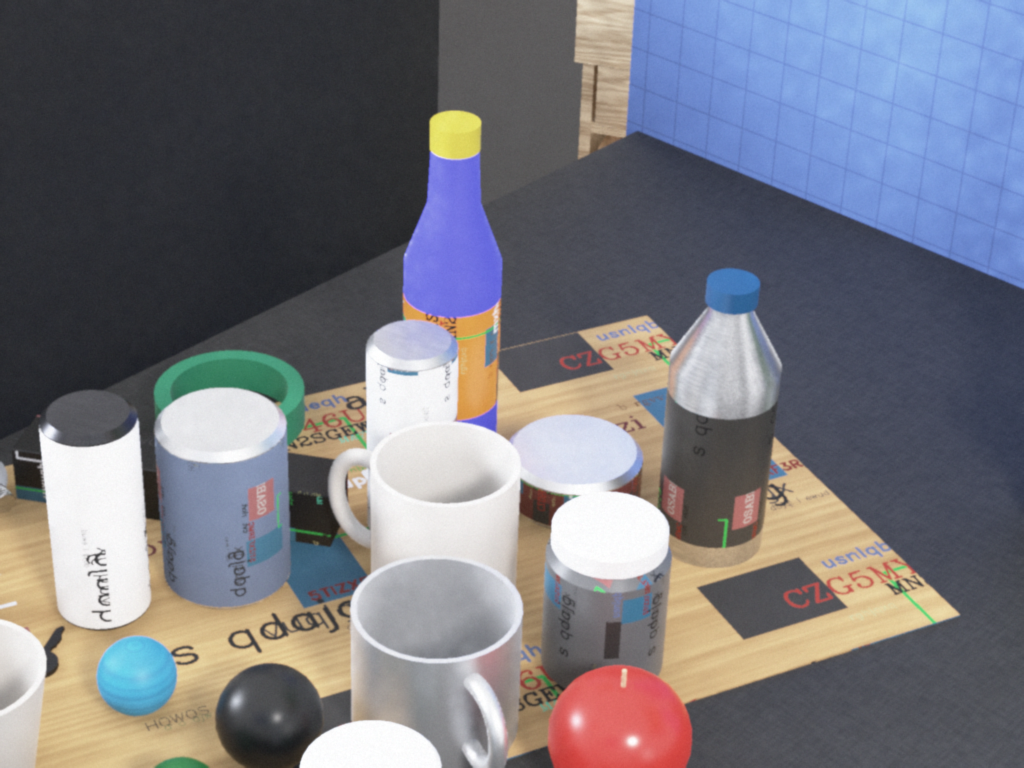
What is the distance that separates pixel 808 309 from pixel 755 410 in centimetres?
33.5

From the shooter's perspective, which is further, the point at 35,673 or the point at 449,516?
the point at 449,516

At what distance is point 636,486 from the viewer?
134.0 cm

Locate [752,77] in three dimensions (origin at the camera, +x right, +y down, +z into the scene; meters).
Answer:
(0.188, -0.239, 1.705)

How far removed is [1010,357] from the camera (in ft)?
5.002

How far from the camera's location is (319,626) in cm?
125.0

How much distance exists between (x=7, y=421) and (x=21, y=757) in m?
0.682

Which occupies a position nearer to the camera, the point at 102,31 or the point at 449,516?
the point at 449,516

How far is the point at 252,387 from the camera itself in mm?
1455

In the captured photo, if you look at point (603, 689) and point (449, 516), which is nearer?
point (603, 689)

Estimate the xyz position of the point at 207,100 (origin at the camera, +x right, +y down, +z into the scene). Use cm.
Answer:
(-24.7, -23.0, 177.3)

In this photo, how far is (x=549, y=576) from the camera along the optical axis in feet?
3.869

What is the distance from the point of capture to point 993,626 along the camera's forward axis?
1271mm

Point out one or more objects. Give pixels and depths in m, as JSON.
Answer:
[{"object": "jar", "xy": [605, 587], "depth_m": 1.158}, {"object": "bottle", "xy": [720, 428], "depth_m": 1.254}]

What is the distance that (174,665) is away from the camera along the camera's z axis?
1.174 metres

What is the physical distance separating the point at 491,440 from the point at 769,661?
0.202 metres

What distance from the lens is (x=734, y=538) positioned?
1298mm

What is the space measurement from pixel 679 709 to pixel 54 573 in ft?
1.213
